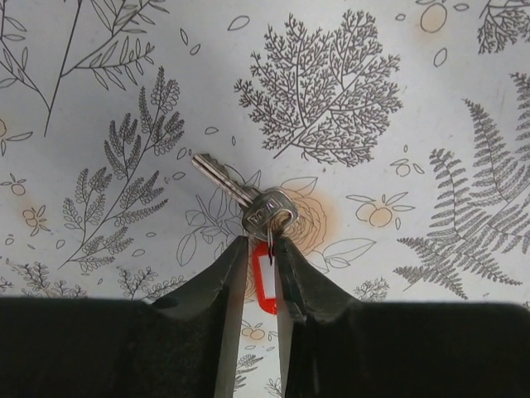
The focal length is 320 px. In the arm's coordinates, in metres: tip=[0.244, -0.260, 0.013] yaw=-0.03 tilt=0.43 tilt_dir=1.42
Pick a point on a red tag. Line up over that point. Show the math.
Red tag: pixel (265, 286)
Spot straight below the gripper: (258, 243)
Gap right in the picture ≈ 0.003 m
Gap up in the picture ≈ -0.026 m
Picture right, in the arm's axes = (cos(yaw), sin(yaw)) = (cos(-0.03), sin(-0.03)) = (1.000, -0.030)
Picture up, in the arm's axes = (-sin(yaw), cos(yaw)) = (0.030, 1.000)
Move = gap right × picture right + gap up × picture up = 0.003 × (1.000, -0.030) + (-0.026) × (0.030, 1.000) = (0.002, -0.026) m
Target = tip + move = (0.244, -0.260) + (0.002, -0.026) = (0.246, -0.286) m
Length of the move = √(0.002² + (-0.026)²) = 0.026 m
Lined up already (within 0.02 m)? 0.026 ≥ 0.02, so no
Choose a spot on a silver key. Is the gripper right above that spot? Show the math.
Silver key: pixel (248, 203)
Spot straight below the gripper: (258, 243)
Gap right in the picture ≈ -0.005 m
Gap up in the picture ≈ 0.019 m
Picture right, in the arm's axes = (cos(yaw), sin(yaw)) = (cos(-0.03), sin(-0.03)) = (1.000, -0.030)
Picture up, in the arm's axes = (-sin(yaw), cos(yaw)) = (0.030, 1.000)
Move = gap right × picture right + gap up × picture up = -0.005 × (1.000, -0.030) + 0.019 × (0.030, 1.000) = (-0.004, 0.019) m
Target = tip + move = (0.244, -0.260) + (-0.004, 0.019) = (0.240, -0.241) m
Length of the move = √((-0.004)² + 0.019²) = 0.019 m
Lined up (within 0.02 m)? 0.019 < 0.02, so yes
